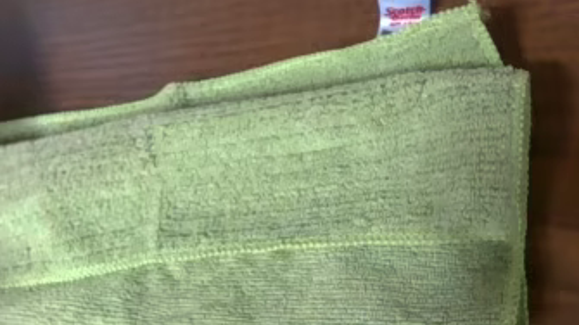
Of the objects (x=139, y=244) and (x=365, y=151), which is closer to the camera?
(x=365, y=151)

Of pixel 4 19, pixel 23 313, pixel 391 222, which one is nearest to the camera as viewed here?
pixel 391 222

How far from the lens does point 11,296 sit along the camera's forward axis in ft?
0.87

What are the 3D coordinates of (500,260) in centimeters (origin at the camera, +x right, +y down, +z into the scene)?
(6.4, 3.0, 16.2)

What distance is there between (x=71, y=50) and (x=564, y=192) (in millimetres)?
274

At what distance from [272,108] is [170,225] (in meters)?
0.06

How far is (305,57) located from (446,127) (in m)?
0.08

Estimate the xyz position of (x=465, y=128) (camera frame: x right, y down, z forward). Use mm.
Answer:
(55, -10, 169)

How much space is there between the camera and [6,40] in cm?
37.3

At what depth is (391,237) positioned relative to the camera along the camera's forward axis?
0.591 ft

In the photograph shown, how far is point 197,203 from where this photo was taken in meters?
0.23

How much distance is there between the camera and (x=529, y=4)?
0.20 m

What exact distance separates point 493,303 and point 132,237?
0.15 meters

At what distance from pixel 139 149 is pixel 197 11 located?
8.9 cm

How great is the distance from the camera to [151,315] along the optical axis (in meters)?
0.22

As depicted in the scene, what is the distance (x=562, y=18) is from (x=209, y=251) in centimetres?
15.5

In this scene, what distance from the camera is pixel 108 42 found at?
12.65 inches

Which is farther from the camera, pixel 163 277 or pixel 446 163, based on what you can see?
pixel 163 277

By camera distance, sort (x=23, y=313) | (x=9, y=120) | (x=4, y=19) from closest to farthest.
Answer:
(x=23, y=313), (x=9, y=120), (x=4, y=19)

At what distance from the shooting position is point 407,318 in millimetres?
170

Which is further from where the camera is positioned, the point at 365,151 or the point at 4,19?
the point at 4,19

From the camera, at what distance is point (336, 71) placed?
0.22 metres

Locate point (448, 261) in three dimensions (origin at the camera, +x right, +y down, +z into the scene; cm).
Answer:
(5.0, 3.1, 16.9)
